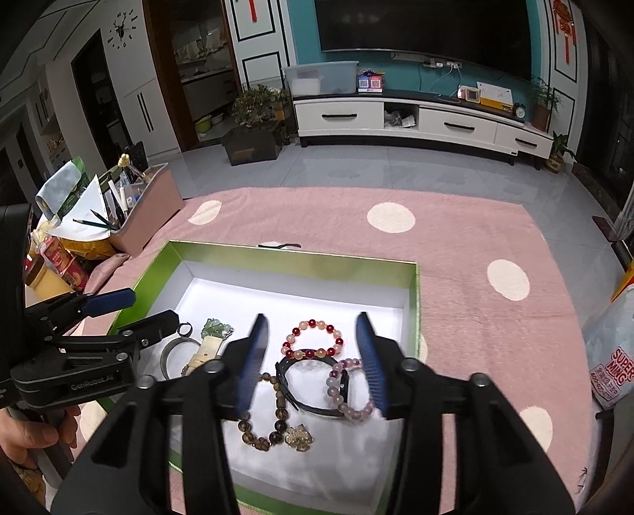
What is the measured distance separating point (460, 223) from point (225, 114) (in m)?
3.60

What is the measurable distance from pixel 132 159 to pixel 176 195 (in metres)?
0.13

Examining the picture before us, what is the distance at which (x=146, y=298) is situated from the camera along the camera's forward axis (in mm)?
227

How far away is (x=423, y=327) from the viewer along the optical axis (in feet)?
0.74

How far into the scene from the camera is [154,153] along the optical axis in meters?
2.23

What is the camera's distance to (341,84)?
4.251 ft

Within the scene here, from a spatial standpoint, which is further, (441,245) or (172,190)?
(172,190)

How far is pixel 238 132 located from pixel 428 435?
1.83 meters

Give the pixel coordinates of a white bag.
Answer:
(610, 369)

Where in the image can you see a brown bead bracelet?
[264,420]

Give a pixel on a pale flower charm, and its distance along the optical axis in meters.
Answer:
(299, 438), 0.157 meters

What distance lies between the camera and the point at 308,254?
21.5cm

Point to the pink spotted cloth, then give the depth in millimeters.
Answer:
[468,254], 280 millimeters

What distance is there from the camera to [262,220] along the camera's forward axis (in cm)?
38.0

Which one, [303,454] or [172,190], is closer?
[303,454]

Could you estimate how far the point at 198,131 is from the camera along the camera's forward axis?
8.134 feet

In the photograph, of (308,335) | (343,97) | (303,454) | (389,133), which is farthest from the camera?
(389,133)

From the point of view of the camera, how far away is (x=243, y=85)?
158.5cm

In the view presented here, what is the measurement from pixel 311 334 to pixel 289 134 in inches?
70.69

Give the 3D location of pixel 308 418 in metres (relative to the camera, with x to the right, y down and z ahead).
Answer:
(-0.005, 0.139, 0.179)

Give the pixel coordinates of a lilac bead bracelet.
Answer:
(349, 390)

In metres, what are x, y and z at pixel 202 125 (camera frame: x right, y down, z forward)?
(-1.390, -1.654, 2.509)

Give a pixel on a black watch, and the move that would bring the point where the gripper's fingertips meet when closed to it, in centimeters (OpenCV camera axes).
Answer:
[313,384], offset (-0.1, 7.9, 7.1)
